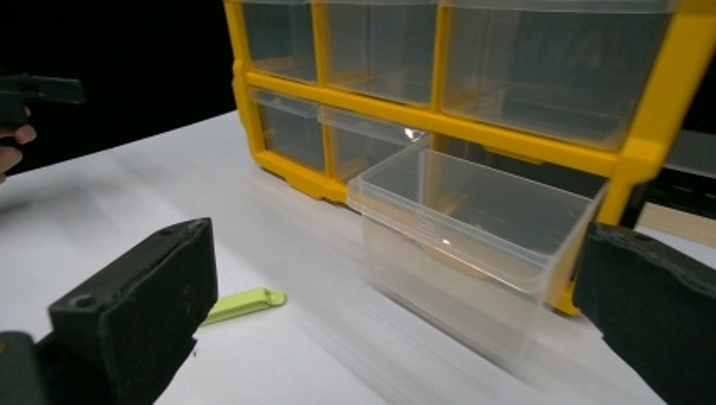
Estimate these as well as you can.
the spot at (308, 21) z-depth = 32.0 centimeters
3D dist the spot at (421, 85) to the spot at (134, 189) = 36.7 centimeters
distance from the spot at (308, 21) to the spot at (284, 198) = 18.2 centimeters
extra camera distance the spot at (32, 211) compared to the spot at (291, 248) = 7.7 centimeters
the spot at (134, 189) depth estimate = 44.0 centimeters
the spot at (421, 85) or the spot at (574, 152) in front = the spot at (574, 152)
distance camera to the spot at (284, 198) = 40.9 centimeters
